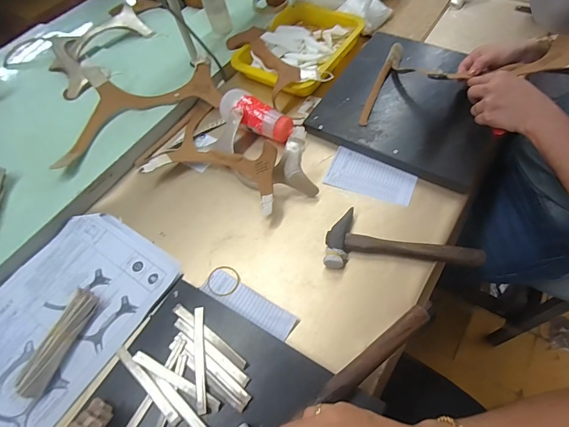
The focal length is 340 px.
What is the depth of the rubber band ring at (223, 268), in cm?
48.3
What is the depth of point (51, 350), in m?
0.427
